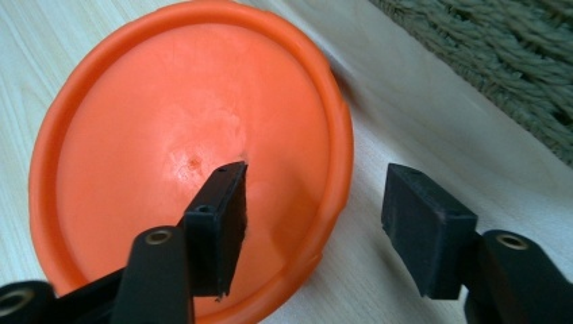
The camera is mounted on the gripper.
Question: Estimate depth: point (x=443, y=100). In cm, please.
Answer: 12.3

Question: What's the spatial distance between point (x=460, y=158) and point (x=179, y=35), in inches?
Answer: 5.5

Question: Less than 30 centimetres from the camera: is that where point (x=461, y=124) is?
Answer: Yes.

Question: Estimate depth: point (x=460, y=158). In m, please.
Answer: 0.116

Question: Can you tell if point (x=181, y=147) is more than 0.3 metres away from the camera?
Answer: No.

